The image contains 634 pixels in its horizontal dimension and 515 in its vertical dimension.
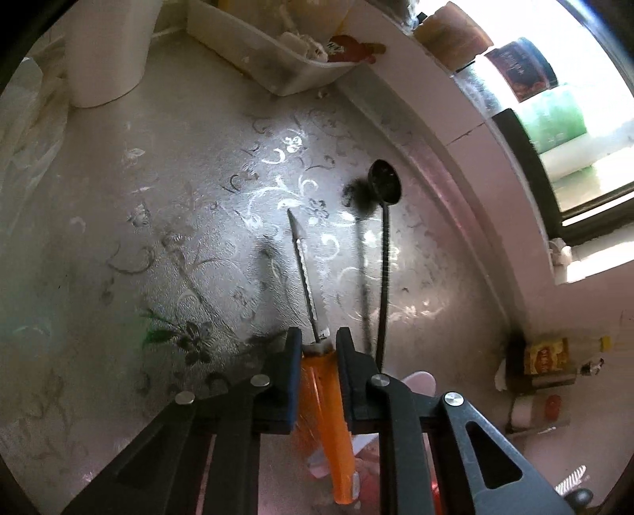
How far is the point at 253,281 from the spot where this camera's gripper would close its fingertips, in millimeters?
48

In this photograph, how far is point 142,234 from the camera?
0.111m

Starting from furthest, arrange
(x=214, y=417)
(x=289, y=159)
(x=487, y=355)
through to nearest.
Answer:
(x=487, y=355) > (x=289, y=159) > (x=214, y=417)

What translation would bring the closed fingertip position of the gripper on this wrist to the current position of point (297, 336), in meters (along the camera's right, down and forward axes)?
(-0.009, -0.004, -0.016)

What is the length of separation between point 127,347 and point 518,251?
460 millimetres

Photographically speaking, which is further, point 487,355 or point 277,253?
point 487,355

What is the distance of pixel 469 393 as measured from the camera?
24.9 centimetres

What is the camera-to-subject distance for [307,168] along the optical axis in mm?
188

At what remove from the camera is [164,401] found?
0.096 meters

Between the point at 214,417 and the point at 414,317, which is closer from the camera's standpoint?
the point at 214,417

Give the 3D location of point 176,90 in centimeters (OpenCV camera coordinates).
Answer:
(-11.8, -15.3, 13.8)

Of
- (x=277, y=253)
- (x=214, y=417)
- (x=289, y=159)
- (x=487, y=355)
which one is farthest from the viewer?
(x=487, y=355)

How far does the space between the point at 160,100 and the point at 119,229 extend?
4.61 inches

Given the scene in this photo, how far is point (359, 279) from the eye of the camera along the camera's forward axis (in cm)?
18.7

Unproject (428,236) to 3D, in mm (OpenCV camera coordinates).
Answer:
(131, -41, 261)

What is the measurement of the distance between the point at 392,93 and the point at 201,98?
226 millimetres

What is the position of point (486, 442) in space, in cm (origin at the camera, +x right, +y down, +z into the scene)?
(5.1, 5.1, 4.5)

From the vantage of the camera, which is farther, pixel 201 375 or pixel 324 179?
pixel 324 179

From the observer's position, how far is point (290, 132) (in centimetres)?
18.9

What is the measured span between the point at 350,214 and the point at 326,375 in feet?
0.432

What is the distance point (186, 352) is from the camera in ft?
0.364

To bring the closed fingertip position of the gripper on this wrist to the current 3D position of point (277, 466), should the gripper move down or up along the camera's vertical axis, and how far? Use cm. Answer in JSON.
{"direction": "down", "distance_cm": 8.7}

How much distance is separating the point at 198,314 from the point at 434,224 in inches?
10.82

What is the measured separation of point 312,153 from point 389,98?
0.518 ft

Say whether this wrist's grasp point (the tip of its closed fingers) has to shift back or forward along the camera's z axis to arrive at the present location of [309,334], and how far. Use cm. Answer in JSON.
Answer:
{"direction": "forward", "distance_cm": 2.1}

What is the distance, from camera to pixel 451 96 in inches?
7.97

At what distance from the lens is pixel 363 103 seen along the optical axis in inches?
10.18
